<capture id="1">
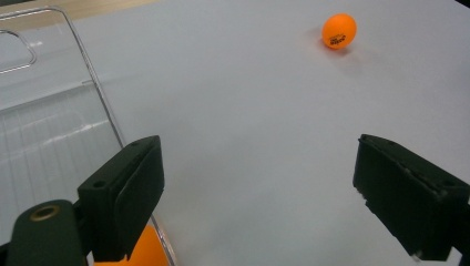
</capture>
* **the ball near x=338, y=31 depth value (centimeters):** 28.2
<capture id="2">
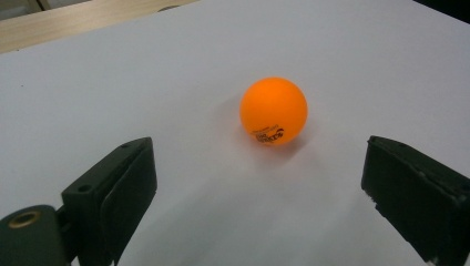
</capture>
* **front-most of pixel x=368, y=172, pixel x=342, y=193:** pixel x=368, y=172
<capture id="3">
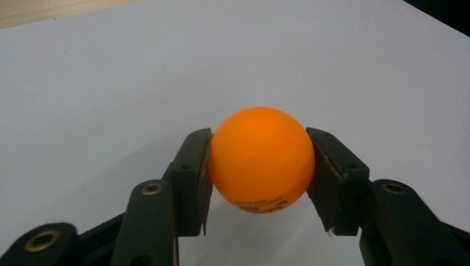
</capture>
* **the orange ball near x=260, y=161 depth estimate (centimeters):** 6.5
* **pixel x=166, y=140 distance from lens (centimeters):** 15.9
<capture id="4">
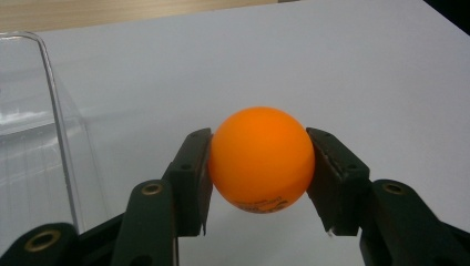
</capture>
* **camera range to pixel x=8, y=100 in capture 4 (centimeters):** 18.8
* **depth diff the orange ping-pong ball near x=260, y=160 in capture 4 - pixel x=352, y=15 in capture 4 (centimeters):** -29.2
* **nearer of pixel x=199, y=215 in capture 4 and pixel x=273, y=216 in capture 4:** pixel x=199, y=215 in capture 4
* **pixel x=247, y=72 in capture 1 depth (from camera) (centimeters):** 27.1
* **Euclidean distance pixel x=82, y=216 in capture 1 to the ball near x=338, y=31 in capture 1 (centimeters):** 30.6
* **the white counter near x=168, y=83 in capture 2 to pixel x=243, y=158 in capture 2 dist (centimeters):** 8.3
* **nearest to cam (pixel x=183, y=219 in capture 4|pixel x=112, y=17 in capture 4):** pixel x=183, y=219 in capture 4
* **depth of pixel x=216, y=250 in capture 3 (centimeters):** 12.7
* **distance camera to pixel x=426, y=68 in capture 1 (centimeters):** 30.7
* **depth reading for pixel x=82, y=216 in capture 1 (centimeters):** 6.5
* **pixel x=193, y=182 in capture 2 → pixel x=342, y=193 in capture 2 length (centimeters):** 8.6
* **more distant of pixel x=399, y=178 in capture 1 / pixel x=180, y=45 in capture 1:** pixel x=180, y=45 in capture 1
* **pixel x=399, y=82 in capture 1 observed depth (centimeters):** 28.8
